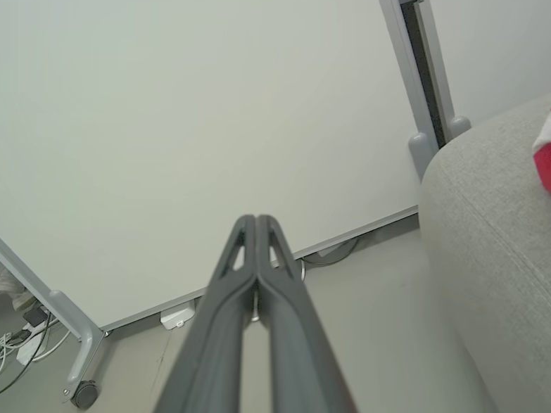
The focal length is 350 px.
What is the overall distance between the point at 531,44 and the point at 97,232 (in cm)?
97.2

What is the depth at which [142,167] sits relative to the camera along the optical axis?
0.717 metres

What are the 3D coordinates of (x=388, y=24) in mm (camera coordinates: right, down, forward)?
(197, -318, 608)

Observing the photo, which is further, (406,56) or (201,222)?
(201,222)

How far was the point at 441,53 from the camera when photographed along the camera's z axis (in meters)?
0.635

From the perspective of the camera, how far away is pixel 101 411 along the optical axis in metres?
0.796

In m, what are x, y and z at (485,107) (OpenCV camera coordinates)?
(0.413, -0.194, 0.689)

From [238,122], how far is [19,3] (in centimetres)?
43.1

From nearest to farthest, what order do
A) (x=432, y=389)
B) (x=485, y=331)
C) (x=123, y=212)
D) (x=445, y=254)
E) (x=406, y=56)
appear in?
(x=485, y=331) → (x=445, y=254) → (x=432, y=389) → (x=406, y=56) → (x=123, y=212)

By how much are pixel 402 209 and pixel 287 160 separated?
0.959ft

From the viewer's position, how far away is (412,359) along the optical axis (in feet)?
1.947

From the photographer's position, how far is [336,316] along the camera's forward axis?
2.415 ft

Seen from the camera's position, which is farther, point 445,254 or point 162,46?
point 162,46

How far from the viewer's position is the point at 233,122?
26.77 inches

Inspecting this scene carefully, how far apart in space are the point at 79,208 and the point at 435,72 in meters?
0.796

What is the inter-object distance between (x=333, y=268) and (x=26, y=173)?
2.414ft

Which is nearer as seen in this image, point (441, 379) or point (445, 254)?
point (445, 254)

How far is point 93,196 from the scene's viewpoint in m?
0.746

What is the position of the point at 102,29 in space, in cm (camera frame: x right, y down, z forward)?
(-30.6, -31.3, 58.6)

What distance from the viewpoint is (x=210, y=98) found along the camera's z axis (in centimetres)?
65.4

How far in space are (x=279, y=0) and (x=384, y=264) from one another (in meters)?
0.581

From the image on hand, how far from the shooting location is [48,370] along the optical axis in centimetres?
102.9

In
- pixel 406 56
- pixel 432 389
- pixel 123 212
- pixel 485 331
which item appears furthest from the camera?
pixel 123 212
